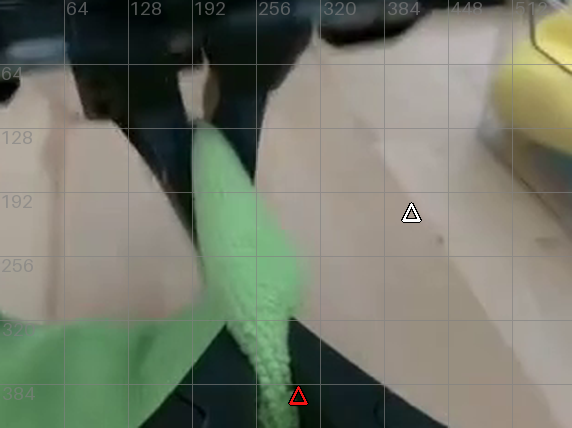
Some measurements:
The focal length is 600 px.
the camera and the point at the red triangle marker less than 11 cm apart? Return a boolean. true
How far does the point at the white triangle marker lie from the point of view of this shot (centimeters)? 32.7 cm
